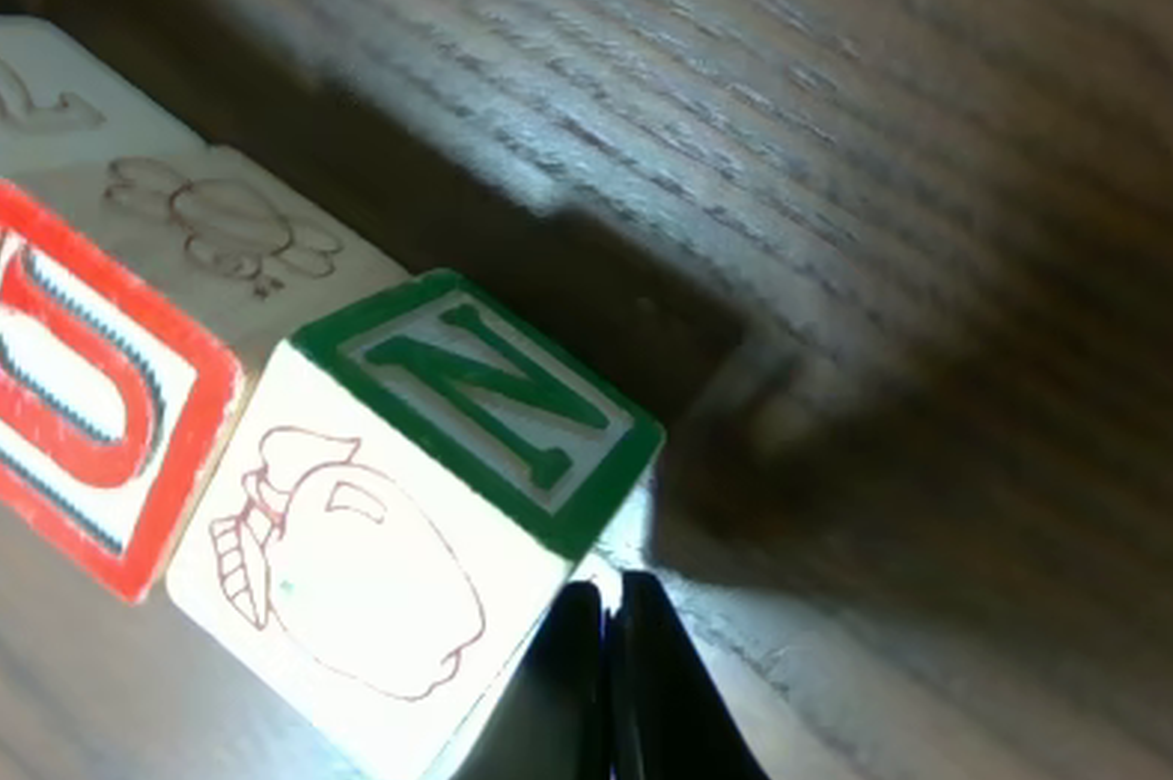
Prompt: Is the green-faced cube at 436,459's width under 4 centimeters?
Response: Yes

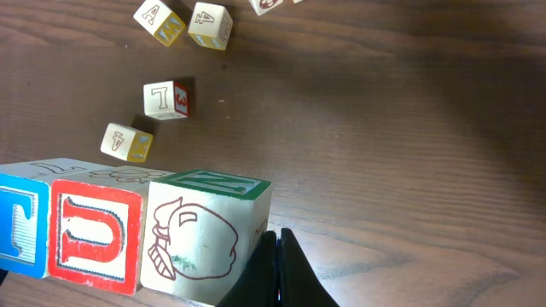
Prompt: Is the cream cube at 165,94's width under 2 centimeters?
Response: No

